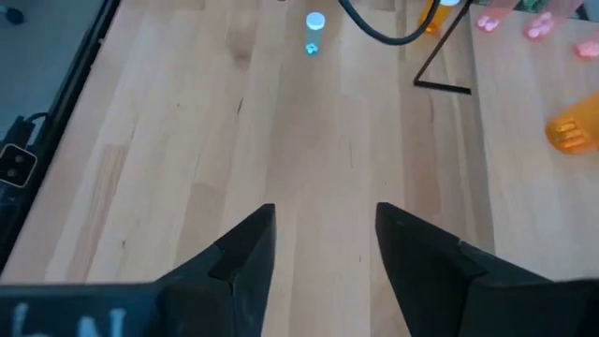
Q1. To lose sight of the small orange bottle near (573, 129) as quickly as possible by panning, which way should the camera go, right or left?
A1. Left.

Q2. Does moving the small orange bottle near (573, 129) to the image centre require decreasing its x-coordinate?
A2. Yes.

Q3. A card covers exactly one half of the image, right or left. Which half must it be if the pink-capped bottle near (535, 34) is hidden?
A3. Right.

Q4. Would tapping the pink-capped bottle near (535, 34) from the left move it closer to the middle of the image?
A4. No.

